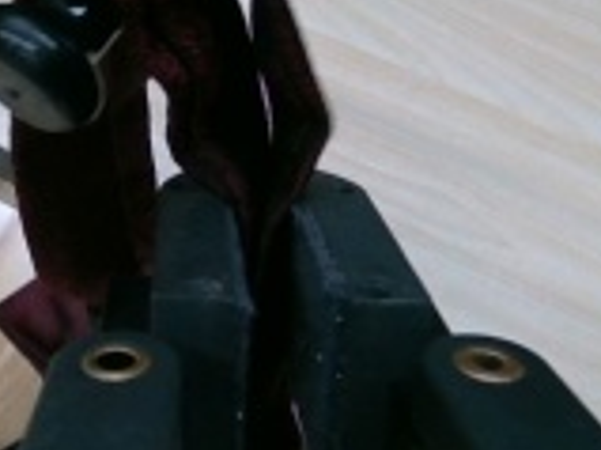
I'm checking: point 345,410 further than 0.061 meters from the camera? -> yes
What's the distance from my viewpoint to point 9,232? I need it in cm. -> 25.1 centimeters
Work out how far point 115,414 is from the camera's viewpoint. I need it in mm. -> 62 millimeters
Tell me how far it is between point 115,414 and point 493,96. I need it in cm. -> 27.3 centimeters
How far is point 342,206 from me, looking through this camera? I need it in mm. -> 96 millimeters
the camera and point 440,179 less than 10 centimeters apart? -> no
